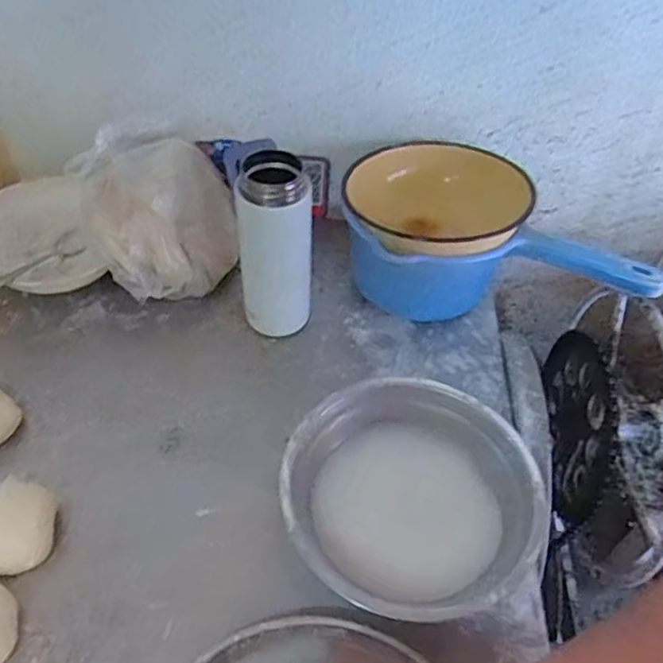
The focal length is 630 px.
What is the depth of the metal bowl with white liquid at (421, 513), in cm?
49.3
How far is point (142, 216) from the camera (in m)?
0.574
